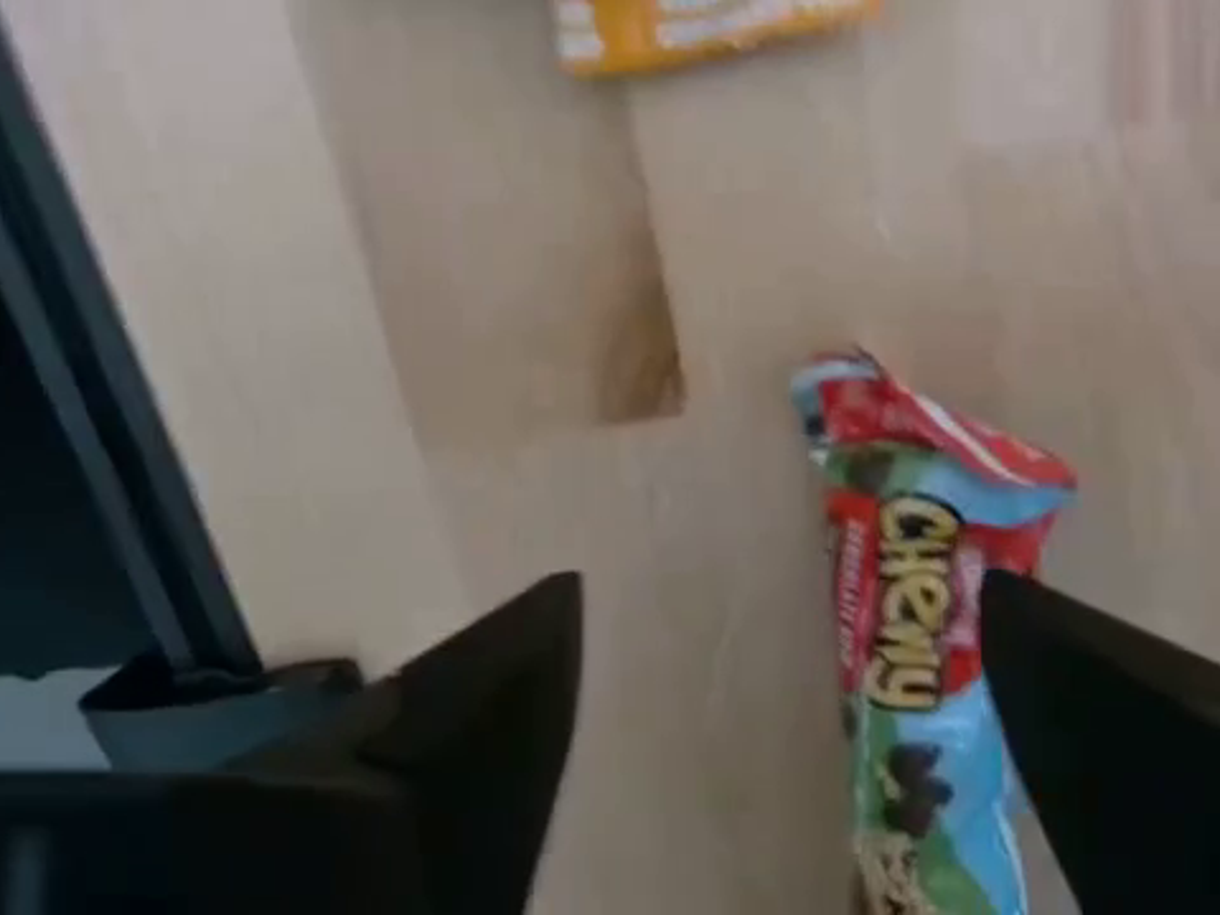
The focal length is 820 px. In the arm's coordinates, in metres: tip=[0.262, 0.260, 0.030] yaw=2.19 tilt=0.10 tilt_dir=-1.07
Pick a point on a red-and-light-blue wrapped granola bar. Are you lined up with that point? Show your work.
Red-and-light-blue wrapped granola bar: pixel (921, 613)
Where the gripper would land: (781, 504)
Error right in the picture ≈ 0.020 m
Error up in the picture ≈ -0.006 m
Picture right, in the arm's axes = (cos(yaw), sin(yaw)) = (cos(2.19), sin(2.19)) = (-0.580, 0.814)
Picture up, in the arm's axes = (-sin(yaw), cos(yaw)) = (-0.814, -0.580)
Move = error right * picture right + error up * picture up = 0.020 * (-0.580, 0.814) + (-0.006) * (-0.814, -0.580) = (-0.007, 0.020) m
Target = tip + move = (0.262, 0.260) + (-0.007, 0.020) = (0.255, 0.280) m
Length of the move = sqrt((-0.007)^2 + 0.020^2) = 0.021 m
Lined up (within 0.02 m)? 0.021 >= 0.02, so no
